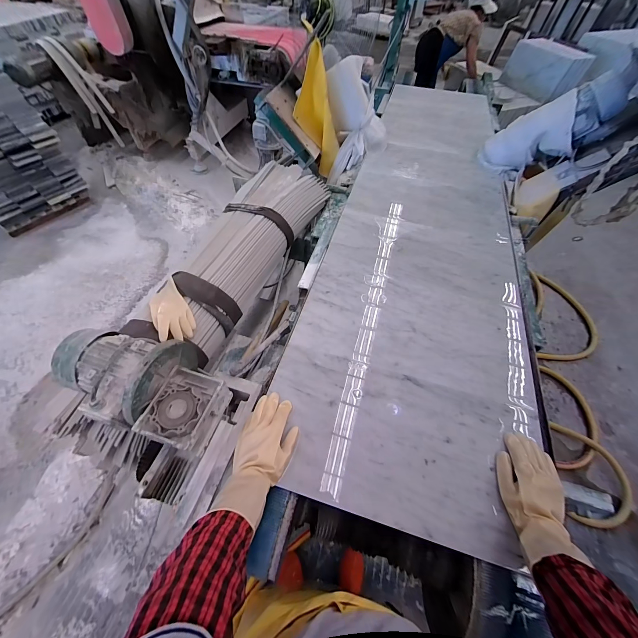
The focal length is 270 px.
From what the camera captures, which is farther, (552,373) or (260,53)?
(260,53)

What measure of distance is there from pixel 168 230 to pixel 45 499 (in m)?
1.725

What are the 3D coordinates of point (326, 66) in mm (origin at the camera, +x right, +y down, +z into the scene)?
(29, -1022, 1086)

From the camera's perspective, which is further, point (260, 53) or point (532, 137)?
point (260, 53)

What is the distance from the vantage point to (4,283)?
1733mm

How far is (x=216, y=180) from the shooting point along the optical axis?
2456mm

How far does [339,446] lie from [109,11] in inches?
109.01

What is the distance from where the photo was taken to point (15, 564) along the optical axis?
37.51 inches

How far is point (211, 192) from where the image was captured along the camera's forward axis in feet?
7.725

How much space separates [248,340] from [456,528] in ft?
2.627

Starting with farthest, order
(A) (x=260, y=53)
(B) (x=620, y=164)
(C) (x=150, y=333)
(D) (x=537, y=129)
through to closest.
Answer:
(A) (x=260, y=53)
(D) (x=537, y=129)
(B) (x=620, y=164)
(C) (x=150, y=333)

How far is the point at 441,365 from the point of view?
67.2 centimetres

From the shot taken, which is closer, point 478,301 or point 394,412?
point 394,412

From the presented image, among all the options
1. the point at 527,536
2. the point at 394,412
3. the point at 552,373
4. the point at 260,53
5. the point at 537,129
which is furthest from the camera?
the point at 260,53

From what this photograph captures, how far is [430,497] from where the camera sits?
518mm

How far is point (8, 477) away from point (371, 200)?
1.895 meters

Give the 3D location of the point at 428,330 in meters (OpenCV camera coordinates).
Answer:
(0.299, 0.031, 0.730)

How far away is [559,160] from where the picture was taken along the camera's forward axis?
3.617 feet

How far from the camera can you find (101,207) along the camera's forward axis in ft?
7.176

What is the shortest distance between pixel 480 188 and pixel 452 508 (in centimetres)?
121.0

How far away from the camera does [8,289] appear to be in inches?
67.39

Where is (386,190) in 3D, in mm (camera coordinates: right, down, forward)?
(279, -531, 1109)

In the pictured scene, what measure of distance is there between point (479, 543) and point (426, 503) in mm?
101
